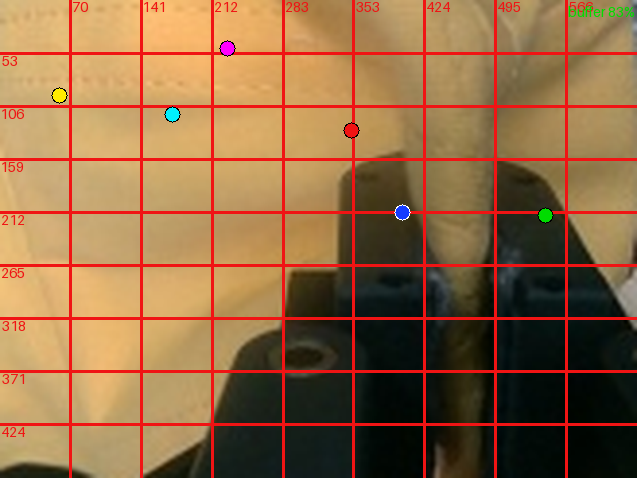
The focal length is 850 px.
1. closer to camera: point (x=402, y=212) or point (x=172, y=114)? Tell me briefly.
Point (x=402, y=212) is closer to the camera.
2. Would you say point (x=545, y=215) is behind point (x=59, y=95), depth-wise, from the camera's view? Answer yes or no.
no
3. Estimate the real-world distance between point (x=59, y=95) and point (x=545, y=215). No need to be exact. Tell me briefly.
It comes to 92 mm.
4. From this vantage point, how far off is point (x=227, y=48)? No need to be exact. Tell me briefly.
Around 132 mm.
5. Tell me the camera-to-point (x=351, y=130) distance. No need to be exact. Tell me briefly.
About 129 mm from the camera.
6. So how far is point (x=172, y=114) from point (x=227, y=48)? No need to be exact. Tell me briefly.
It comes to 15 mm.
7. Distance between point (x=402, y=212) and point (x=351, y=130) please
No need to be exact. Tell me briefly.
Approximately 38 mm.
